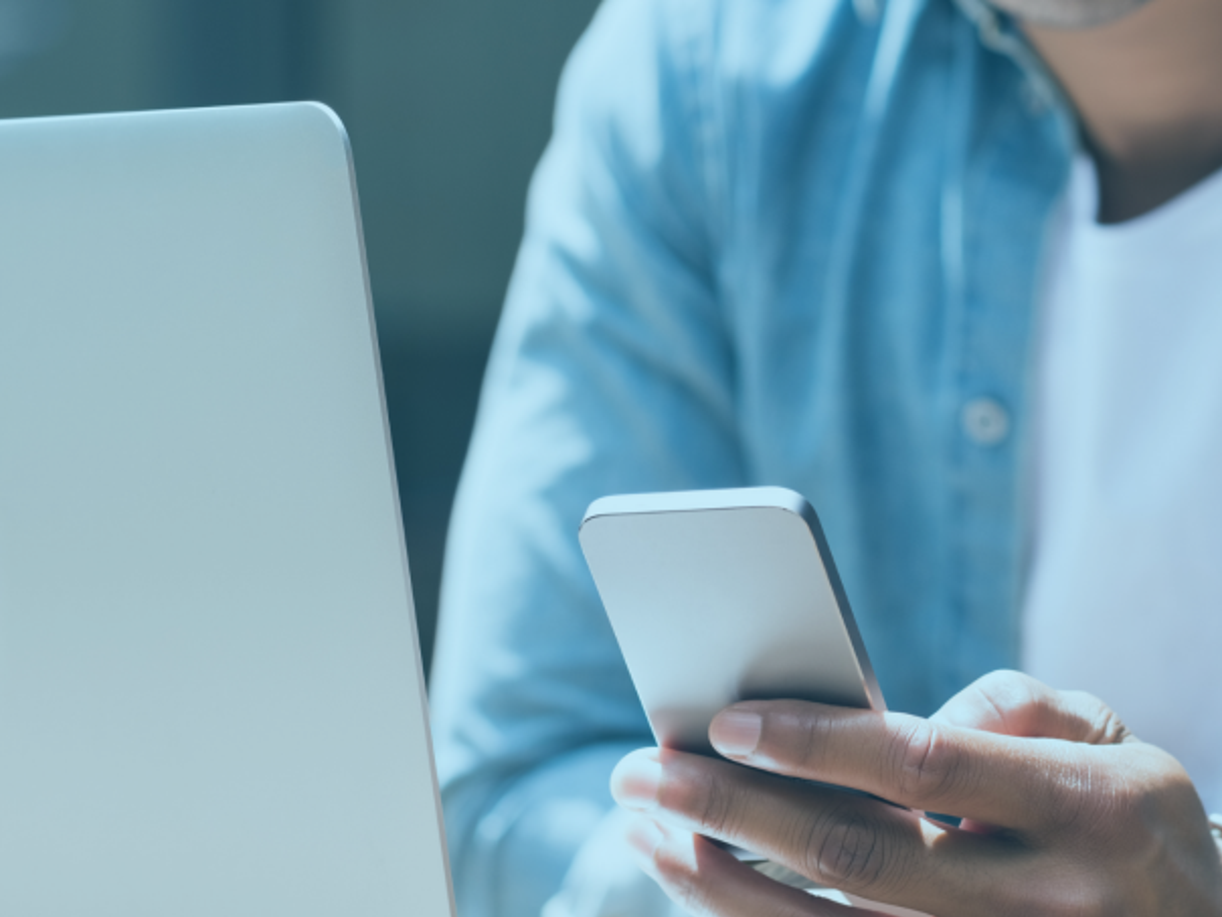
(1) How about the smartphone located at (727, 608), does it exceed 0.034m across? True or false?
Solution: true
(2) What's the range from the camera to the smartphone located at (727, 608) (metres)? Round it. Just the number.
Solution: 0.67
